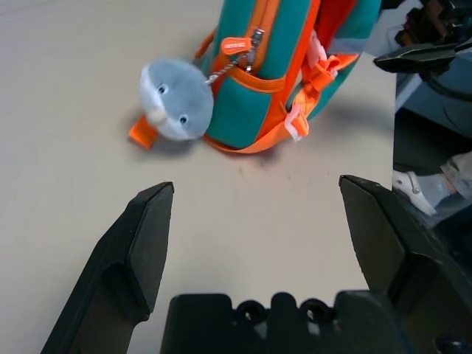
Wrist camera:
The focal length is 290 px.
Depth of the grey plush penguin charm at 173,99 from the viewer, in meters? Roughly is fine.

0.27 m

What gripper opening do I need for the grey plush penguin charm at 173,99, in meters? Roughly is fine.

0.07 m

